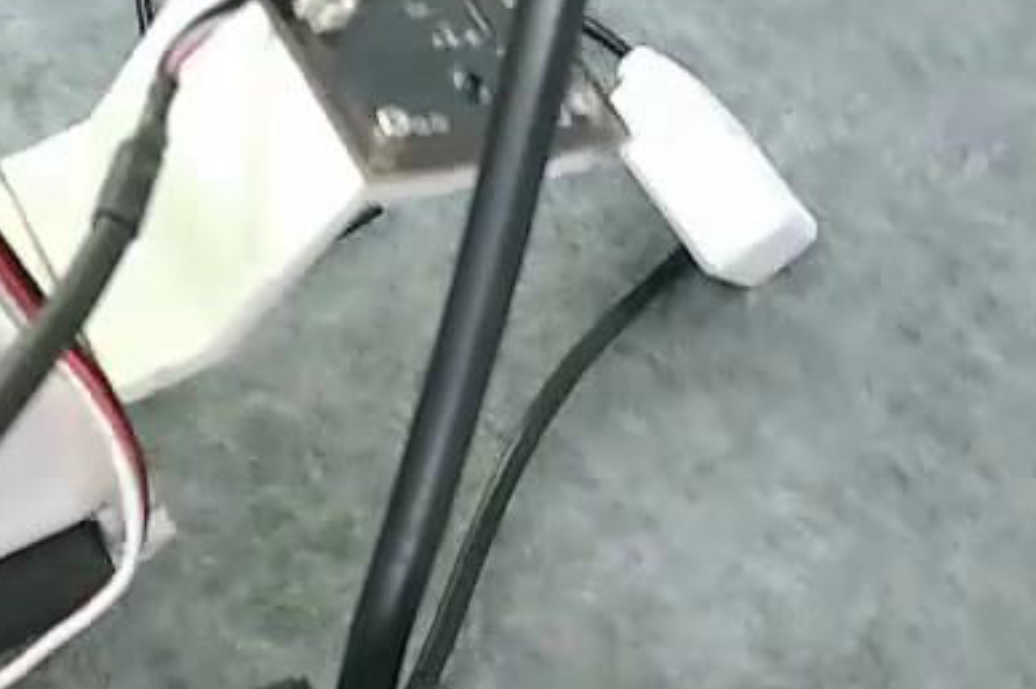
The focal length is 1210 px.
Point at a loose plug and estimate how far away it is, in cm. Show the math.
Position in the image: (711, 161)
Endpoints: (620, 64), (777, 270)
Span in pixels = sqrt((777 - 620)**2 + (270 - 64)**2) = 259 px
Actual span ~ 6.2 cm
Depth = focal length * actual span / span in pixels = 1210 * 6.2 / 259 = 29.0 cm
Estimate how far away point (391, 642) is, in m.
0.125
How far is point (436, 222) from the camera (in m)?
0.301
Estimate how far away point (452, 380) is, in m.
0.116
